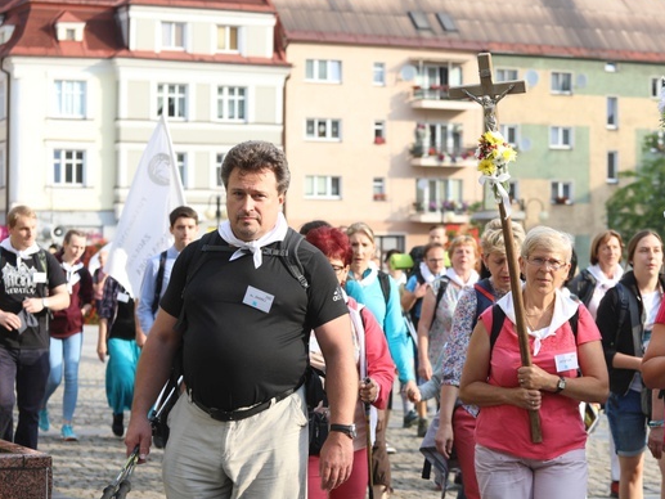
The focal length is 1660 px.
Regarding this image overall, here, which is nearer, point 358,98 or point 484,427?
point 484,427

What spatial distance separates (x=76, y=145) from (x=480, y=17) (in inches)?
744

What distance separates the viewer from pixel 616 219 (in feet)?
223

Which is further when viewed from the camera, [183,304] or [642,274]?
[642,274]

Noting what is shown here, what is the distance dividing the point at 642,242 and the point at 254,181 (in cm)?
452

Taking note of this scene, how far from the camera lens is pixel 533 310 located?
23.7 feet

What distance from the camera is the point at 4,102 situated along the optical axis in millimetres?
71361

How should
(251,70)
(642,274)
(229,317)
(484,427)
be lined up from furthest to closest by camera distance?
(251,70) > (642,274) > (484,427) > (229,317)

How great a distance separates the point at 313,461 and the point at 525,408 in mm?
1099

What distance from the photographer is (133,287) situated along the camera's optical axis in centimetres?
1536

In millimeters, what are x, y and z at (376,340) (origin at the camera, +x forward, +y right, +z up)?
(8162, 215, -446)

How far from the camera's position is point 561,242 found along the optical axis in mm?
7248

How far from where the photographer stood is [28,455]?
7.85 meters

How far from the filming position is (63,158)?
229 feet

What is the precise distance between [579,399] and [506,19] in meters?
68.9

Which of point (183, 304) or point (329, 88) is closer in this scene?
point (183, 304)

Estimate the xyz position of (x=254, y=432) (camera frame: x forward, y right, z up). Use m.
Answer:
(6.08, -0.29, -0.67)

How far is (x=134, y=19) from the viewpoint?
224 ft

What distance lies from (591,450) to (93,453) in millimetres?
4571

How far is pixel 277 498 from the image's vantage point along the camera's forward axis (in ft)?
20.1

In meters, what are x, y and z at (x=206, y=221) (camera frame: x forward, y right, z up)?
(66.89, -5.07, 1.11)

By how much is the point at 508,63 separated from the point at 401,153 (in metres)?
6.27

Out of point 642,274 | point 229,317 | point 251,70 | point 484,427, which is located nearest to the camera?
point 229,317
